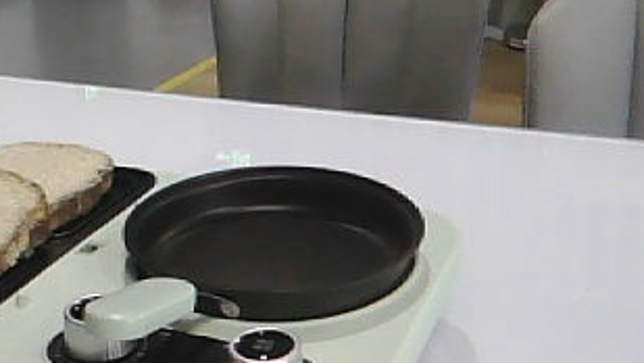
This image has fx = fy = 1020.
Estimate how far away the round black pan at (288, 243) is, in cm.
54.7
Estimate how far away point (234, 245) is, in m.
0.585
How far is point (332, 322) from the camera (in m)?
0.492
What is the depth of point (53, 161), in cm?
66.7
